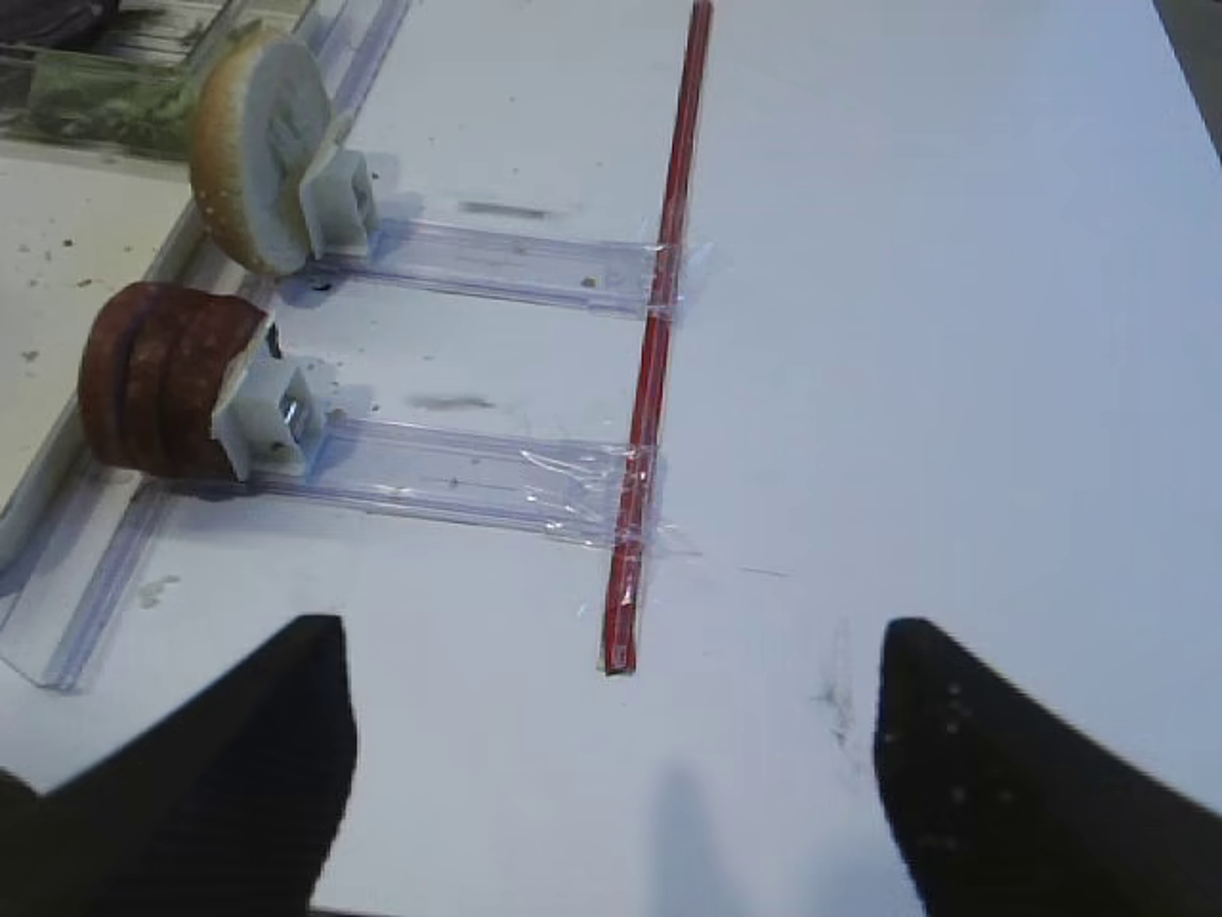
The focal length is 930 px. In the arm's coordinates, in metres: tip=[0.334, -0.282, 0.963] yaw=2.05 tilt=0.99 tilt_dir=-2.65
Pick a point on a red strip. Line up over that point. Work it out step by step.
Red strip: at (655, 348)
Where the gripper would land: (626, 907)
Offset right in the image ≈ 0.014 m
Offset up in the image ≈ 0.205 m
Image right, in the arm's axes = (cos(yaw), sin(yaw)) = (cos(2.05), sin(2.05)) = (-0.461, 0.887)
Image up, in the arm's axes = (-sin(yaw), cos(yaw)) = (-0.887, -0.461)
Move = offset right × image right + offset up × image up = 0.014 × (-0.461, 0.887) + 0.205 × (-0.887, -0.461) = (-0.188, -0.082) m
New position = tip + move = (0.334, -0.282) + (-0.188, -0.082) = (0.146, -0.364) m
Length of the move = √((-0.188)² + (-0.082)²) = 0.205 m
Already lined up (within 0.02 m)? 0.205 ≥ 0.02, so no
